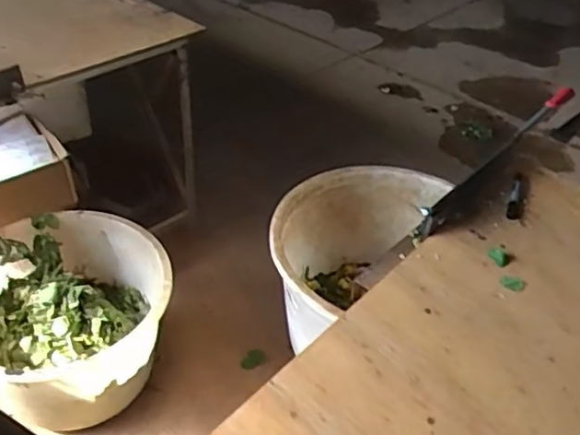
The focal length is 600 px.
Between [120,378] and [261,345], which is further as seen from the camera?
[261,345]

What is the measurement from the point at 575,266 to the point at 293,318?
0.698 m

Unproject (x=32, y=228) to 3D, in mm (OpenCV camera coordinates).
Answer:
(-775, 32, 1777)

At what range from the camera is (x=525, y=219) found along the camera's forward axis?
3.845 ft

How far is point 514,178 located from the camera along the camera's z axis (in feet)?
4.114

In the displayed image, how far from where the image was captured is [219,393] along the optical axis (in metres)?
1.730

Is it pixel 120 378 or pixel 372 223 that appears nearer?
pixel 120 378

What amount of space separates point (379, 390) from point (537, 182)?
63.1 centimetres

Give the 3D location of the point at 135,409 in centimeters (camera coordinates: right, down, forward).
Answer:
(-43.7, 54.5, 167.9)

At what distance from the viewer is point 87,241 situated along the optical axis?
5.926ft

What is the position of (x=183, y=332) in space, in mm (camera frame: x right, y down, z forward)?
(-346, 373, 1934)

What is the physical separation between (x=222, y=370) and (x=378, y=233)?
66.9cm

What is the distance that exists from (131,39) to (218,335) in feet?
3.104

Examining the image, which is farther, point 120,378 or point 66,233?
point 66,233

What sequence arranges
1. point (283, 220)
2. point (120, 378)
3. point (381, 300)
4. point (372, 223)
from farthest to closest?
point (372, 223)
point (283, 220)
point (120, 378)
point (381, 300)

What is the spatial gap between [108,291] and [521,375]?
1.317m

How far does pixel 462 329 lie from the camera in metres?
0.959

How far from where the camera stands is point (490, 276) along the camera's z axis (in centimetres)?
105.1

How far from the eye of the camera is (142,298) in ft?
5.948

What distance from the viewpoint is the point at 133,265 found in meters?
1.777

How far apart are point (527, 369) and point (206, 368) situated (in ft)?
3.670

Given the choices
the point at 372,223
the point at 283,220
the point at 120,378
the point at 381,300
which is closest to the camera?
the point at 381,300

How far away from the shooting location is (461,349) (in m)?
0.923
